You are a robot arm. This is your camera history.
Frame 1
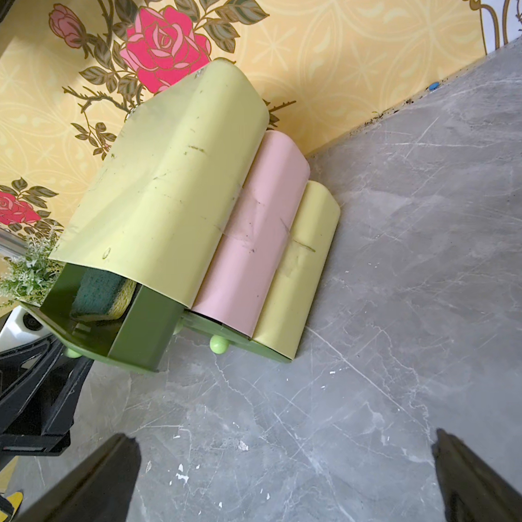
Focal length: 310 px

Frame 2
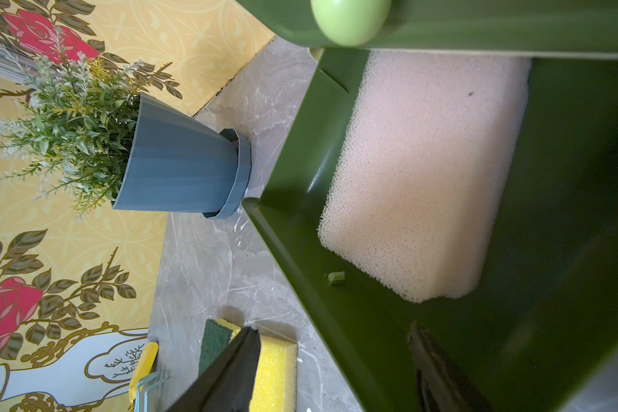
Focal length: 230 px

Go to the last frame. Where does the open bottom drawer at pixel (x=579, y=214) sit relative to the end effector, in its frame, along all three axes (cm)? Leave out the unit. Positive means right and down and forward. [11.7, -3.7, 3.4]
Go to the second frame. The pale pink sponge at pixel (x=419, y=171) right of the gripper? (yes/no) yes
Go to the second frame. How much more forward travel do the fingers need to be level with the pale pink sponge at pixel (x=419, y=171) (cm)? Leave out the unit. 3.7
